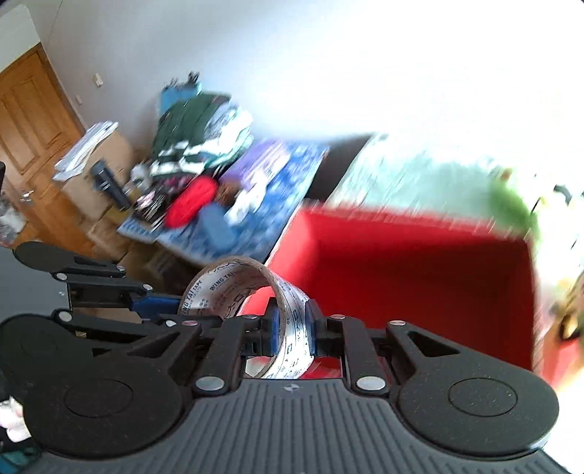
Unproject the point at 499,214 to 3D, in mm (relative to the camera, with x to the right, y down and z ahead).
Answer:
(358, -39, 374)

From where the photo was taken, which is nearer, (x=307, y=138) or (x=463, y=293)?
(x=463, y=293)

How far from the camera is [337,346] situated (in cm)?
9.1

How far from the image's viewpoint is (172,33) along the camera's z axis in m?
0.675

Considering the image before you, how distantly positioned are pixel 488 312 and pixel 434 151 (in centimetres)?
38.8

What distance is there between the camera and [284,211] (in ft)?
1.811

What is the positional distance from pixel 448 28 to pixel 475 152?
28.0cm

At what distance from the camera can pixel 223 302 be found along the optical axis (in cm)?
16.1

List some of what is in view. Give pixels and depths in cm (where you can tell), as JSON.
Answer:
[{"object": "wooden door", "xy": [31, 116]}, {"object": "blue checked cloth", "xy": [292, 189], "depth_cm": 59.2}, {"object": "blue case", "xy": [216, 228], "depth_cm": 53.8}, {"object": "tape roll", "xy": [233, 281], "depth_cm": 15.7}, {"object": "red pouch", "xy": [191, 202], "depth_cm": 58.3}, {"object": "red box", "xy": [421, 274], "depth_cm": 31.3}]

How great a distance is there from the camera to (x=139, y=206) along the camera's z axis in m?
0.704

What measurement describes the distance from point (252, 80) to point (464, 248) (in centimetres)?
72.8

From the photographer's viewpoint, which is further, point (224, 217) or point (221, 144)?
point (221, 144)

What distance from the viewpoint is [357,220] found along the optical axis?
29.3 centimetres

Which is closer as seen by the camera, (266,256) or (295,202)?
(266,256)

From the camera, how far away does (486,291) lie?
0.921ft

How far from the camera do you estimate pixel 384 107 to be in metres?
0.586

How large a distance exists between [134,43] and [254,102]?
0.643 metres

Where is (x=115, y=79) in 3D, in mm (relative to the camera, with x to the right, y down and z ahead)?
(-902, -801, 1013)
